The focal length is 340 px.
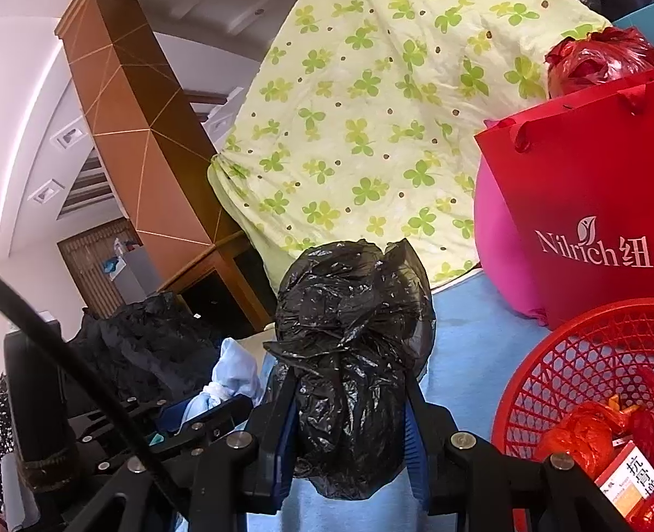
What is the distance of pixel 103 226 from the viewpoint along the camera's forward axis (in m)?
4.223

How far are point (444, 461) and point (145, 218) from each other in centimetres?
151.6

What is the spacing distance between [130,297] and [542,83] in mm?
4763

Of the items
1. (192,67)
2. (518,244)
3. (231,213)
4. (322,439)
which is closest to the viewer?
(322,439)

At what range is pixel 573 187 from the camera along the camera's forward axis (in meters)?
0.255

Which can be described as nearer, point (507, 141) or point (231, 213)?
point (507, 141)

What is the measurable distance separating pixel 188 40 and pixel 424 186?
263.3 cm

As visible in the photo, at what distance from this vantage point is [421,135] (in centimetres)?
102.8

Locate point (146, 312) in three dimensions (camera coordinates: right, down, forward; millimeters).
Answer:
(-728, 174, 1208)

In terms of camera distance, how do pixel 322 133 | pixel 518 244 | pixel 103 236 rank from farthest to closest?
pixel 103 236
pixel 322 133
pixel 518 244

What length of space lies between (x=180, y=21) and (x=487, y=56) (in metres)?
2.890

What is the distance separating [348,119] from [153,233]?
930mm

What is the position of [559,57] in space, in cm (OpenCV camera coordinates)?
(34.8, -33.2, 35.1)

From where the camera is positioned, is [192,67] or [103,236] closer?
[192,67]

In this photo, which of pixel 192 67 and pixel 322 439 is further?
pixel 192 67

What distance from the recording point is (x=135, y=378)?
33.76 inches

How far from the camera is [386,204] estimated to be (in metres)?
1.131

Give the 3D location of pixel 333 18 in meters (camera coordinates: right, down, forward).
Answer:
(0.009, -0.932, 1.016)

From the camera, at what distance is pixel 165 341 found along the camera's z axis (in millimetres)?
976

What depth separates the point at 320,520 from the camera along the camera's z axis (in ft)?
1.171

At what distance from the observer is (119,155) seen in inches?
49.29

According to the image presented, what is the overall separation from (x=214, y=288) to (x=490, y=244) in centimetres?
106.7

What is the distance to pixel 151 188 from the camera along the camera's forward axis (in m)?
1.252
